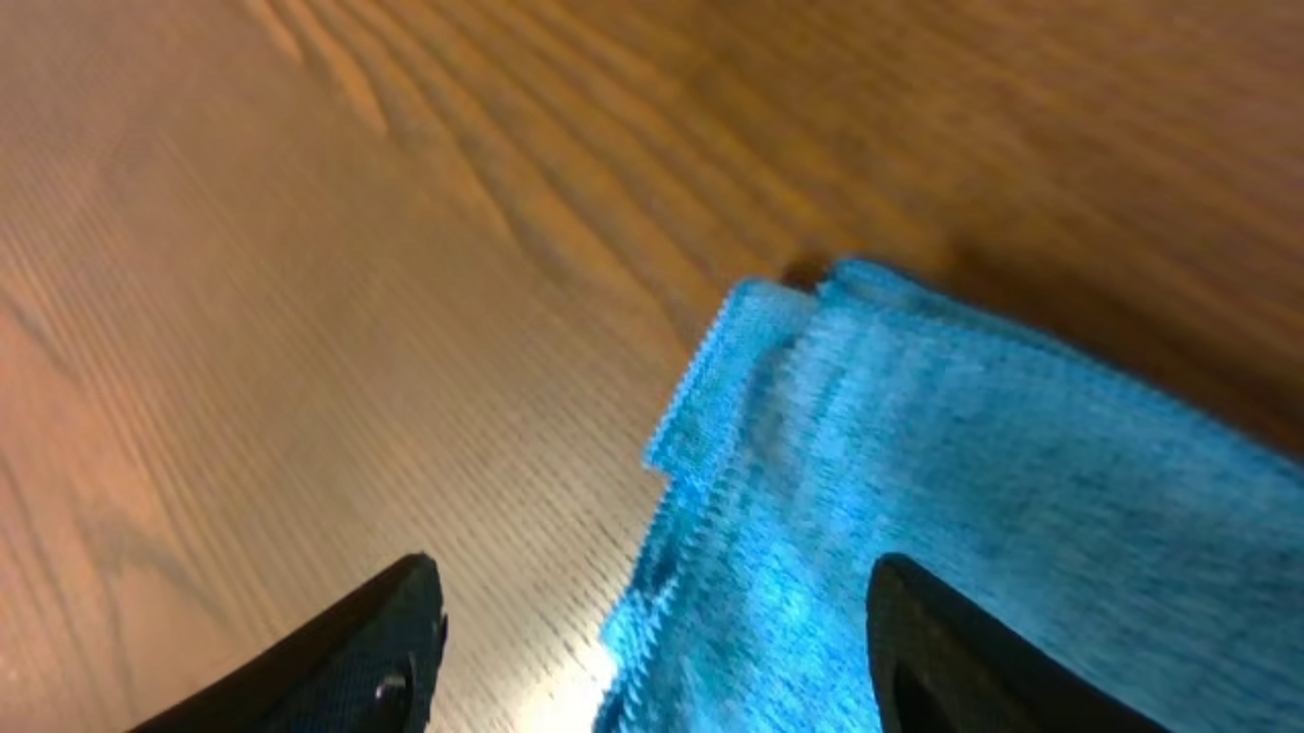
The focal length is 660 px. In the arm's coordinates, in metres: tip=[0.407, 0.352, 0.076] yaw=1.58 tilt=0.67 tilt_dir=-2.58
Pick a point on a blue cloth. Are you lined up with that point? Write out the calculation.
Blue cloth: pixel (1029, 510)
Spot straight below the gripper: (729, 559)
Error right in the picture ~ 0.054 m
Error up in the picture ~ 0.013 m
Picture right, in the arm's axes = (cos(yaw), sin(yaw)) = (cos(1.58), sin(1.58)) = (-0.009, 1.000)
Picture up, in the arm's axes = (-sin(yaw), cos(yaw)) = (-1.000, -0.009)
Move = error right * picture right + error up * picture up = 0.054 * (-0.009, 1.000) + 0.013 * (-1.000, -0.009) = (-0.013, 0.054) m
Goal = tip + move = (0.407, 0.352) + (-0.013, 0.054) = (0.394, 0.406) m
Distance to move = sqrt((-0.013)**2 + 0.054**2) = 0.056 m
Lined up (within 0.02 m)? 0.056 >= 0.02, so no
